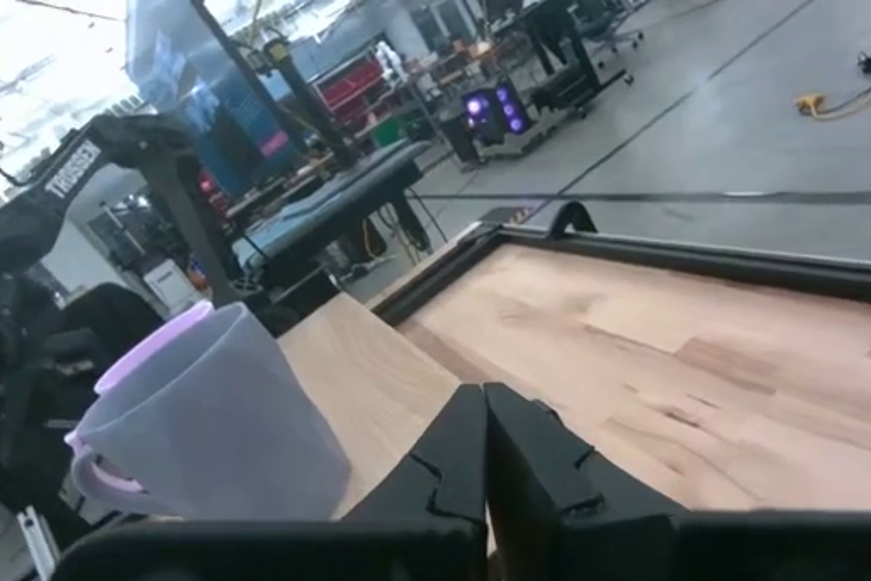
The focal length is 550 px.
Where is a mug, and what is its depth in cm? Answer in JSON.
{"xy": [209, 430], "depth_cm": 21.6}
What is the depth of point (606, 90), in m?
4.845
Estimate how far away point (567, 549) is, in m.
0.060
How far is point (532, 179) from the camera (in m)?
4.028
